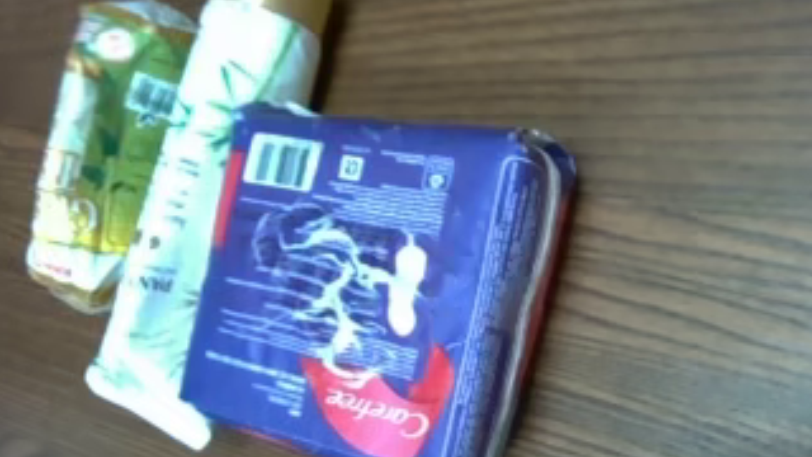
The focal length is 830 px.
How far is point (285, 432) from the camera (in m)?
0.293
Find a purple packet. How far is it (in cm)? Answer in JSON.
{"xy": [392, 222], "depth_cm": 27.9}
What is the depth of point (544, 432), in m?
0.314
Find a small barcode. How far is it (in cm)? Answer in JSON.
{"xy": [285, 158], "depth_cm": 29.8}
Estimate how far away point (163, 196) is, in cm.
32.9
